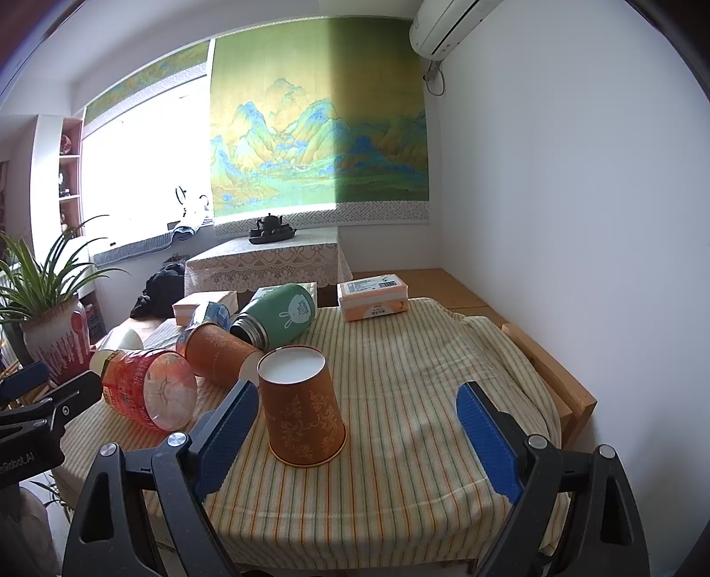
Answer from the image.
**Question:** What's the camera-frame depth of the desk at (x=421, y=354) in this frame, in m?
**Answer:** ~0.343 metres.

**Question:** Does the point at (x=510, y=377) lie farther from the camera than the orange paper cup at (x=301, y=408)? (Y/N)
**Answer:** Y.

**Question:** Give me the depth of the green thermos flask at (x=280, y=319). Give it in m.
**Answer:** ~0.349 metres.

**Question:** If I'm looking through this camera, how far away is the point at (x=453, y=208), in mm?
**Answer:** ~1541 millimetres.

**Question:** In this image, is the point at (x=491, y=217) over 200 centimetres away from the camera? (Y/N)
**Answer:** N.

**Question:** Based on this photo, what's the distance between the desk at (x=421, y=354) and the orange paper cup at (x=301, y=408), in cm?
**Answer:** ~20.2 centimetres.

